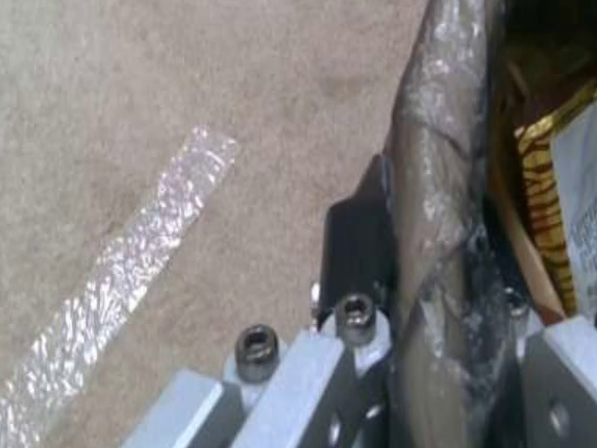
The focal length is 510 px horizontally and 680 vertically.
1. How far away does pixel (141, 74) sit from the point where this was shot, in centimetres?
48.6 cm
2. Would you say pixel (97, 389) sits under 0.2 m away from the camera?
no
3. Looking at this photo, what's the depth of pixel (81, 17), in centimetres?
51.3 cm
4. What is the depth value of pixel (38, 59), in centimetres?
49.7 cm
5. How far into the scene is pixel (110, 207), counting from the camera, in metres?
0.442 m
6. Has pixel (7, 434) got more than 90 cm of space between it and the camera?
no
